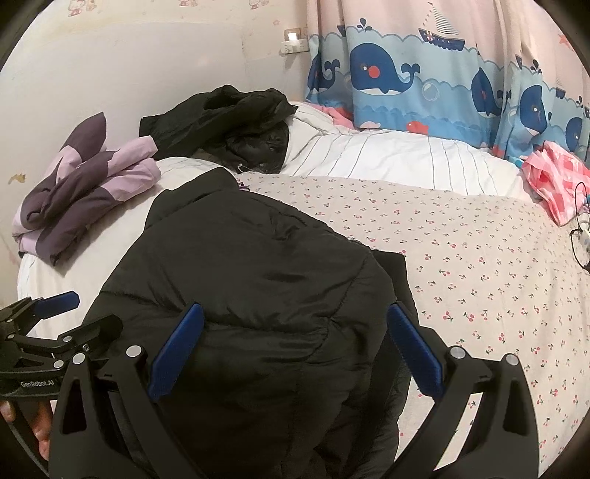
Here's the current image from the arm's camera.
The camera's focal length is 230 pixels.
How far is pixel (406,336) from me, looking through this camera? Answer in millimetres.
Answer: roughly 84 millimeters
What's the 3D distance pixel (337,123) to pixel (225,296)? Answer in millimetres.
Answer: roughly 900 millimeters
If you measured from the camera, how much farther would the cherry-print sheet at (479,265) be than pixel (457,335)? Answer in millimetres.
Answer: roughly 75 millimeters
